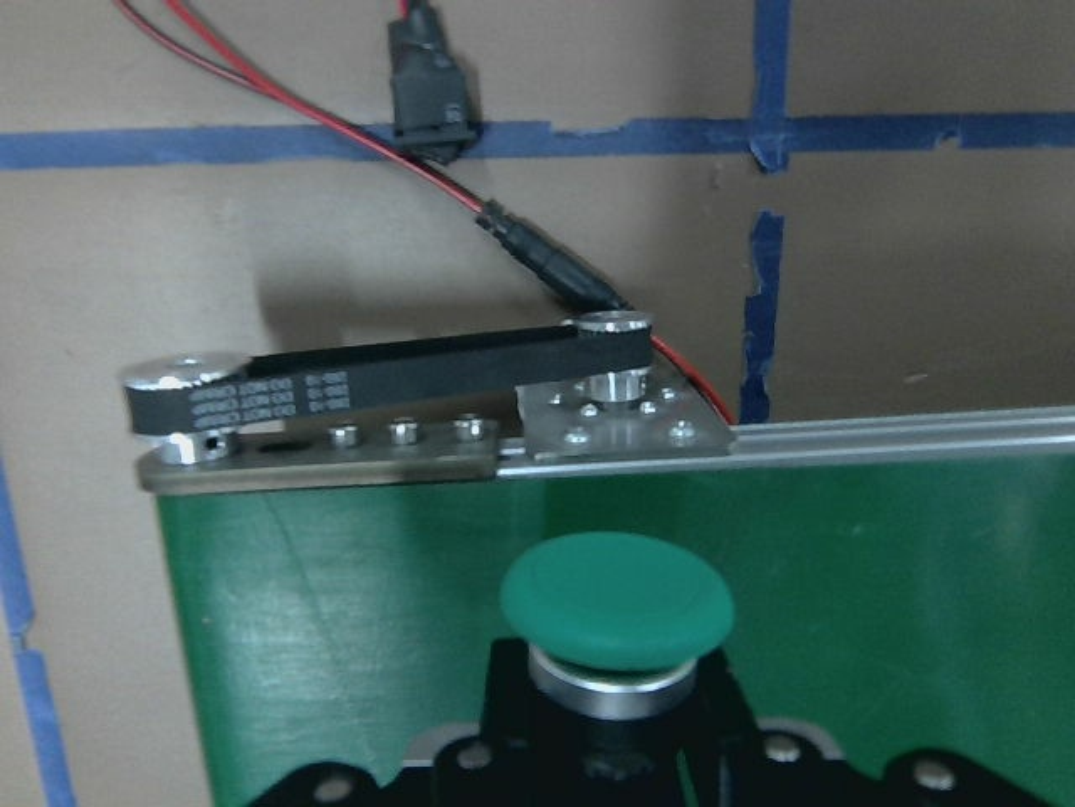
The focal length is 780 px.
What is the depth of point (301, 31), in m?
0.213
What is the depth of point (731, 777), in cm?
10.6
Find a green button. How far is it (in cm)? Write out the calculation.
Pixel: (607, 601)
Opposite edges: (501, 601), (731, 601)
Size in the image = 731 − 501 = 230 px
Real size ≈ 4.0 cm
Distance = focal length × real size ÷ size in the image = 780 × 4.0 ÷ 230 = 13.6 cm
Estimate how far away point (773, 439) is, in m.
0.186
